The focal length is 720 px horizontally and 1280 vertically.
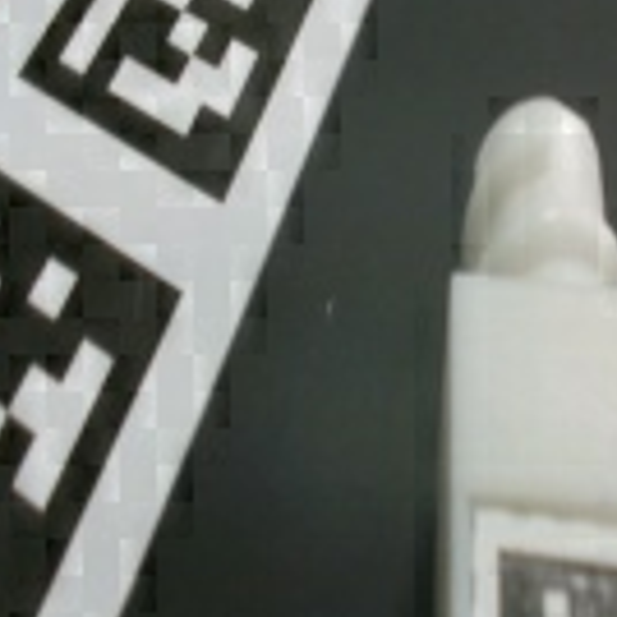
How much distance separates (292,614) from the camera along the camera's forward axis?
11.0 centimetres

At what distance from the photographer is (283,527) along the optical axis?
4.54 inches

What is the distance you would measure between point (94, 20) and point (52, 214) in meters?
0.032

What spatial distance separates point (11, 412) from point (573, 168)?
0.093 metres

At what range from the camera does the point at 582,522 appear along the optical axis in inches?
3.06

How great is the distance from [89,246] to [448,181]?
67 millimetres

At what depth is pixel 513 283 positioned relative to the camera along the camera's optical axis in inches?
3.55

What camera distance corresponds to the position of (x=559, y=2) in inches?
6.15

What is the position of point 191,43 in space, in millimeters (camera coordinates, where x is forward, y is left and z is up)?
(158, 25, 31)

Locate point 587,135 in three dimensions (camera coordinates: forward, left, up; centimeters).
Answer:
(10.8, -4.3, 1.5)

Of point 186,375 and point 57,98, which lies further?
point 57,98

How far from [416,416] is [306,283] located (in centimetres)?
2.6

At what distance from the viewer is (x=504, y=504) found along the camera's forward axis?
79 millimetres

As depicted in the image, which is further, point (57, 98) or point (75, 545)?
point (57, 98)

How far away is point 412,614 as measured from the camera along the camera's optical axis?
108 mm

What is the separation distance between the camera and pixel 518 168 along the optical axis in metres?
0.106

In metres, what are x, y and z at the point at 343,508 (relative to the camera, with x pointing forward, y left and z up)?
(0.115, -0.005, -0.018)

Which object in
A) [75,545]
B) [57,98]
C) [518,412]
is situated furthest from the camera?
[57,98]

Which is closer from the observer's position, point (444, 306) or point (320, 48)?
point (444, 306)

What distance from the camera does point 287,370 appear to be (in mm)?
126

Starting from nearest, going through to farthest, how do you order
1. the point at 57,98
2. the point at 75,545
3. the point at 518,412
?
the point at 518,412 → the point at 75,545 → the point at 57,98

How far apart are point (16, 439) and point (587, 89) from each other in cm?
11.3
